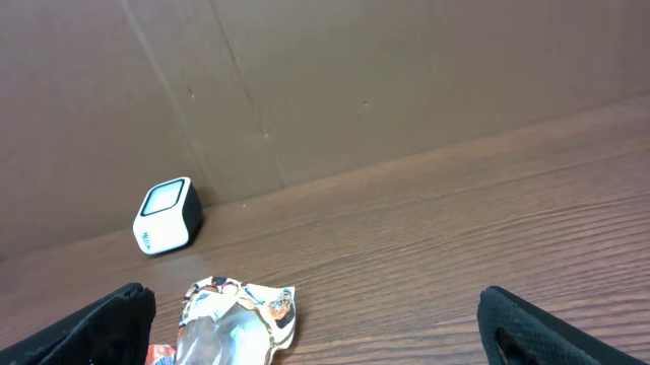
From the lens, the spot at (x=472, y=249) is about 35.7 cm away.
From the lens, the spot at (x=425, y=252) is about 37.5 cm away.
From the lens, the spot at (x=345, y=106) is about 59.1 cm away.
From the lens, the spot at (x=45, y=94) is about 61.4 cm away.
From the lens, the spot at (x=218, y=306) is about 34.7 cm away.
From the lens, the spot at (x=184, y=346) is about 30.8 cm away.
